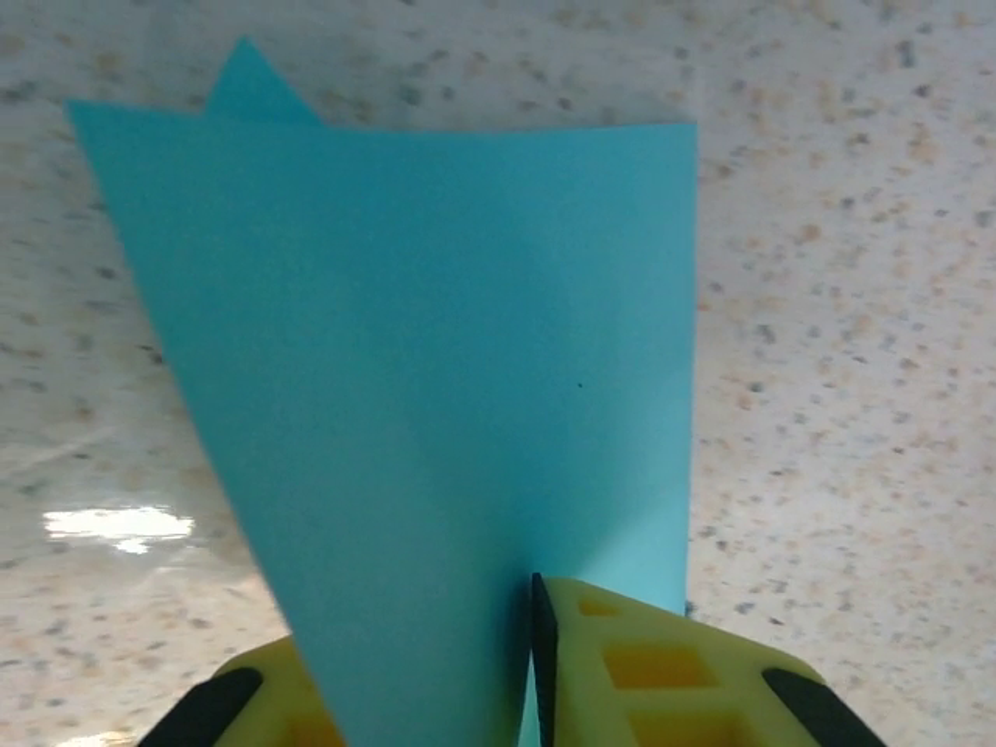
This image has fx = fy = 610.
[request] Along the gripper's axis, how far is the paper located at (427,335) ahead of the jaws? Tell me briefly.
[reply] 1.9 centimetres in the pointing direction.
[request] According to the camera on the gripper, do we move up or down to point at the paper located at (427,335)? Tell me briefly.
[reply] Go up.
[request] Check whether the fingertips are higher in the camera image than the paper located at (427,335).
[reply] No.
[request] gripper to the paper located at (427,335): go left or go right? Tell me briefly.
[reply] Pretty sure it's left.
